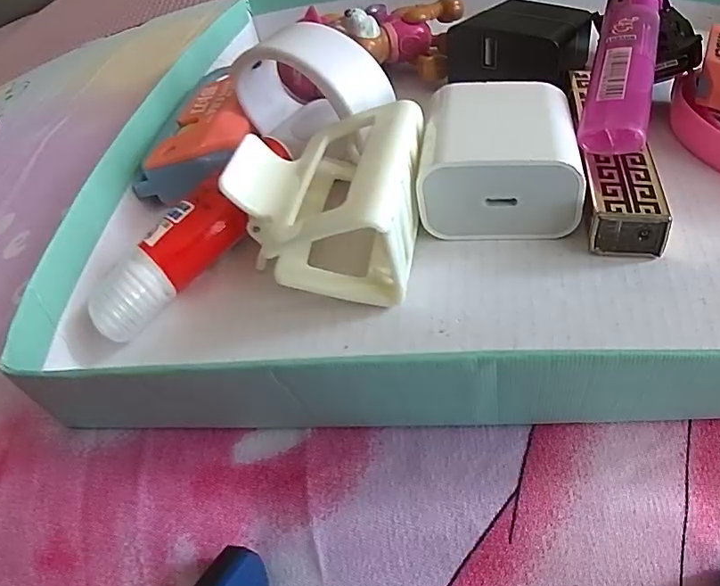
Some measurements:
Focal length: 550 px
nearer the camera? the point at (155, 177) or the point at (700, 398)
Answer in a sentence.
Comparing how far the point at (155, 177) and the point at (700, 398) are from the camera, the nearer is the point at (700, 398).
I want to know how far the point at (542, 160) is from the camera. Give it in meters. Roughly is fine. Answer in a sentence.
From the lens, the point at (542, 160) is about 0.13 m away.
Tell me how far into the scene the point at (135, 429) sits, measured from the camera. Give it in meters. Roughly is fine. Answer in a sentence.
The camera sees the point at (135, 429) at a depth of 0.14 m.
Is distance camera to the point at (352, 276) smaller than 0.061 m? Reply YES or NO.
NO.
